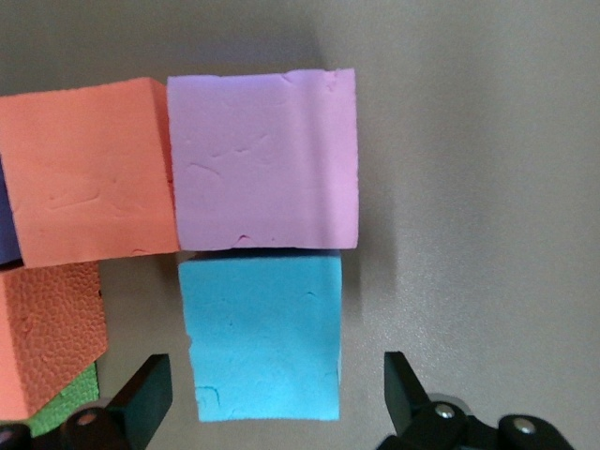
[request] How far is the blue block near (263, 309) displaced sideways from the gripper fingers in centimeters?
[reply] Left: 0.3 cm
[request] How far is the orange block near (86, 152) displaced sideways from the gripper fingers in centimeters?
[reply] Left: 6.5 cm
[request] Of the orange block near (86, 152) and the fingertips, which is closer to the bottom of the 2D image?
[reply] The fingertips
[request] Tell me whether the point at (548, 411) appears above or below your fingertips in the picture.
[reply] Below
